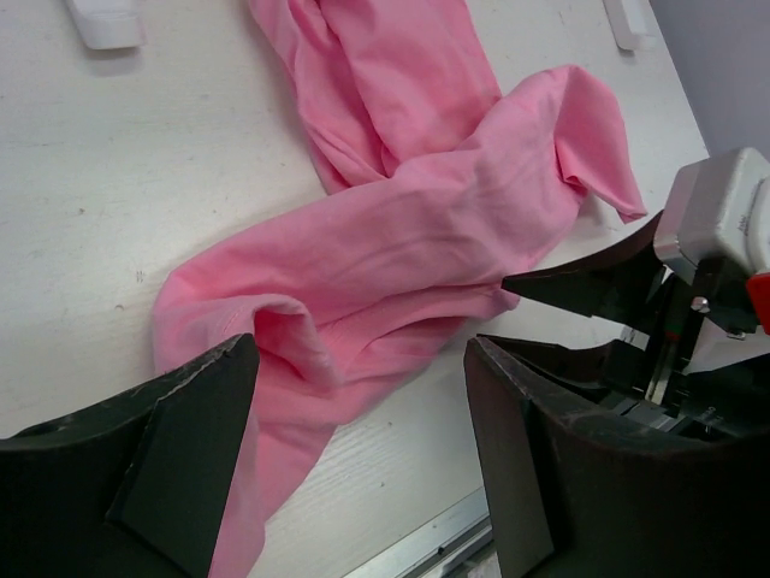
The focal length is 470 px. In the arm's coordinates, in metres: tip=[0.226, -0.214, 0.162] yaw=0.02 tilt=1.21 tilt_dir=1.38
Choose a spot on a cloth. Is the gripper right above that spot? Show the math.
Cloth: pixel (458, 181)
Spot straight below the gripper: (245, 381)
Offset right in the image ≈ 0.086 m
Offset up in the image ≈ 0.105 m
Image right, in the arm's axes = (cos(yaw), sin(yaw)) = (cos(0.02), sin(0.02)) = (1.000, 0.020)
Image up, in the arm's axes = (-sin(yaw), cos(yaw)) = (-0.020, 1.000)
Move = offset right * image right + offset up * image up = 0.086 * (1.000, 0.020) + 0.105 * (-0.020, 1.000) = (0.084, 0.107) m
New position = tip + move = (0.226, -0.214) + (0.084, 0.107) = (0.310, -0.107) m
Length of the move = sqrt(0.084^2 + 0.107^2) = 0.136 m
Lined up (within 0.02 m)? 0.136 >= 0.02, so no
